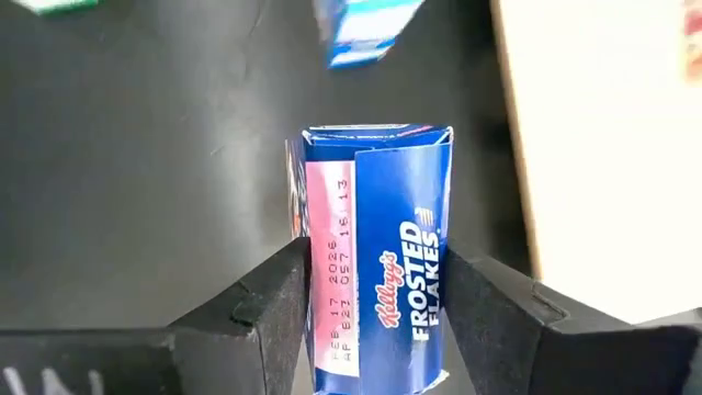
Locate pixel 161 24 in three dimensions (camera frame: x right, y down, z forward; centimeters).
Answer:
(-13.9, -12.7, 26.1)

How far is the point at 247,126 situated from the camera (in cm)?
27.4

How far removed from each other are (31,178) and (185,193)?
11.1 cm

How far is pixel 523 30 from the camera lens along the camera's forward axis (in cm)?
24.6

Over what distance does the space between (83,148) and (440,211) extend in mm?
284

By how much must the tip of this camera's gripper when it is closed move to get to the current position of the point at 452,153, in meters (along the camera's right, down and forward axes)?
(0.073, -0.055, 0.183)

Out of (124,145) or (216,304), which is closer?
(216,304)

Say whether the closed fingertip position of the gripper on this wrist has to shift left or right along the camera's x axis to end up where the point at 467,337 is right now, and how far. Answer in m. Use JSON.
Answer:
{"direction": "right", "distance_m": 0.018}

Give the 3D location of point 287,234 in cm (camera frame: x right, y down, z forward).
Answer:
(-5.0, 2.9, 28.5)

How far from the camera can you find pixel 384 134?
0.292 ft

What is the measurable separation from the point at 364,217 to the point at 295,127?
0.206 m

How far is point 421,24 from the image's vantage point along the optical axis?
0.280 metres

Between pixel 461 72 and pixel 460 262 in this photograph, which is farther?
pixel 461 72

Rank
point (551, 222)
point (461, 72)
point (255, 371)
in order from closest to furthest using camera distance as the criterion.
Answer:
point (255, 371) < point (551, 222) < point (461, 72)

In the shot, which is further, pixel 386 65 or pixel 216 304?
pixel 386 65

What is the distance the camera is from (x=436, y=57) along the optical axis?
28.3 centimetres

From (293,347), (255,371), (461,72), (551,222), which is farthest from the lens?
(461,72)

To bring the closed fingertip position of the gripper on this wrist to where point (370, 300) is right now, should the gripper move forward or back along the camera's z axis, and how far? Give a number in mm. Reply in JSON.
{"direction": "back", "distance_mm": 21}

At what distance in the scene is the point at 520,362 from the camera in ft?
0.213

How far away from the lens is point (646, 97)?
25.7 cm

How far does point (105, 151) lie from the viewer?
0.872 feet

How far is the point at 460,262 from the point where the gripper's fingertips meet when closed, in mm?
27

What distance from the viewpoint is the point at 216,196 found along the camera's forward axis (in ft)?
0.909

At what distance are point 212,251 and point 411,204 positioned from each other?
9.19 inches

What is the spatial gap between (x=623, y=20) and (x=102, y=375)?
1.114 ft

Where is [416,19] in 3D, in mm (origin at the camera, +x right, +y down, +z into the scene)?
(52, -140, 279)

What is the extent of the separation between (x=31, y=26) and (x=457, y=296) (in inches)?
13.24
